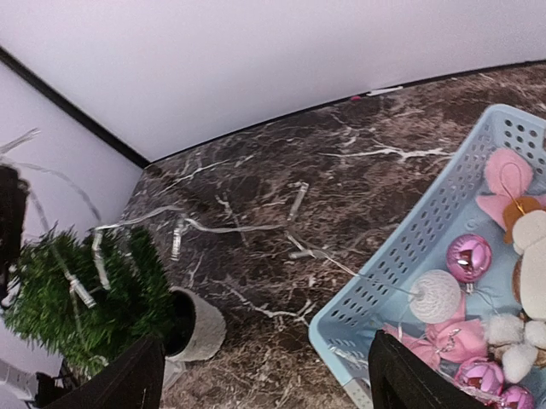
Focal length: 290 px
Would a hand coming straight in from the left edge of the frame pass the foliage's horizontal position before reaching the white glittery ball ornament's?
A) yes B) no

A

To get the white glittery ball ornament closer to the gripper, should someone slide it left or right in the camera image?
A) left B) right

A

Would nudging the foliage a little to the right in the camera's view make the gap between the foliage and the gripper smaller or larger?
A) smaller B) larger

A

